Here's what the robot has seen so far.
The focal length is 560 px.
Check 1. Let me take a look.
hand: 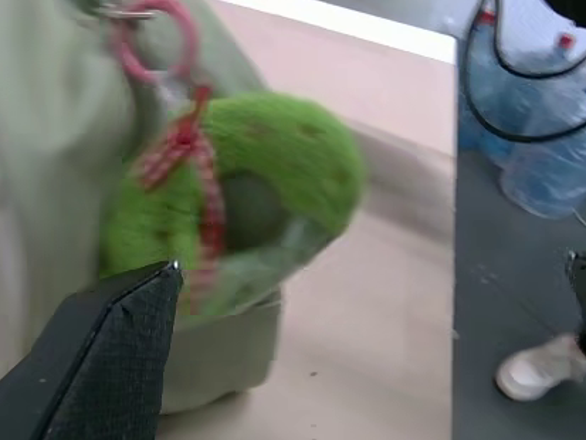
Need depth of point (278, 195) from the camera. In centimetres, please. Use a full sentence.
The z-distance from the camera to point (278, 195) is 14.1 cm.
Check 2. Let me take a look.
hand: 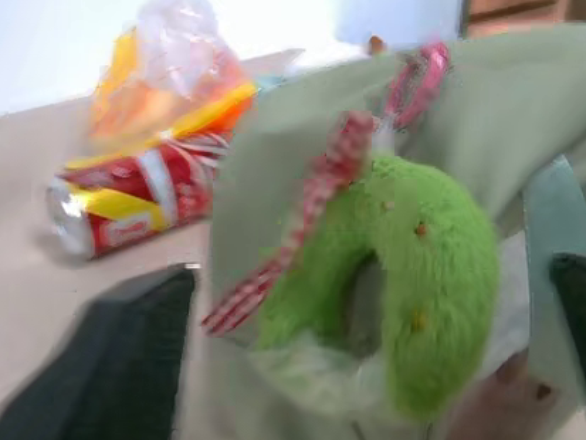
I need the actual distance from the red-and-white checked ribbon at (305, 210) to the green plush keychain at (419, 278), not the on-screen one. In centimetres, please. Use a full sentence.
The real-world distance between the red-and-white checked ribbon at (305, 210) and the green plush keychain at (419, 278) is approximately 3.3 cm.
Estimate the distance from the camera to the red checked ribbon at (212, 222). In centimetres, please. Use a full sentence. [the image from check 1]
In camera coordinates, the red checked ribbon at (212, 222) has a depth of 13.7 cm.
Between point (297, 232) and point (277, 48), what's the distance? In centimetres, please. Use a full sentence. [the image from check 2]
From point (297, 232) to point (277, 48) it is 75.1 cm.
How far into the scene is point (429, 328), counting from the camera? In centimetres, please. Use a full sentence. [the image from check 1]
Seen from the camera, point (429, 328) lies at a depth of 30.5 cm.
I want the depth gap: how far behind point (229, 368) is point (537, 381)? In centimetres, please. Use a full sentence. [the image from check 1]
From the camera, point (537, 381) is more distant than point (229, 368) by 89.4 cm.
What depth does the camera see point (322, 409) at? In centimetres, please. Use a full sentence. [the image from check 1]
From the lens, point (322, 409) is about 25.5 cm away.
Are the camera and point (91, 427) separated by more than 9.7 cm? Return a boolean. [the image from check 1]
False
